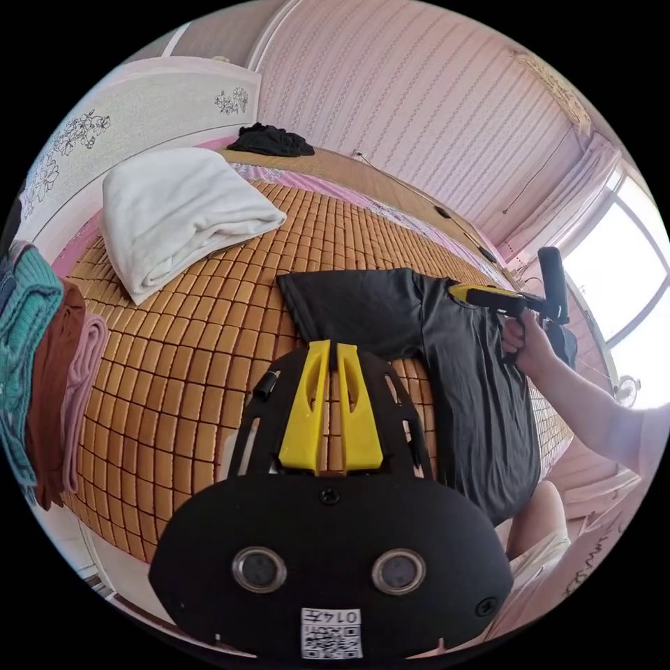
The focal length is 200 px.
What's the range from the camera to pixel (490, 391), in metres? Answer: 0.388
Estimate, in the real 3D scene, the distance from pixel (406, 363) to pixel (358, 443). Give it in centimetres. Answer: 29.0
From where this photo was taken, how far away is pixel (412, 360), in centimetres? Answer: 34.3
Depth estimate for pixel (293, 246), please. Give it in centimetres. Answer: 37.8
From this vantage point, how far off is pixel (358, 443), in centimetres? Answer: 6.6
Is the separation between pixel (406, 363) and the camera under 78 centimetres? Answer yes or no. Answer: yes
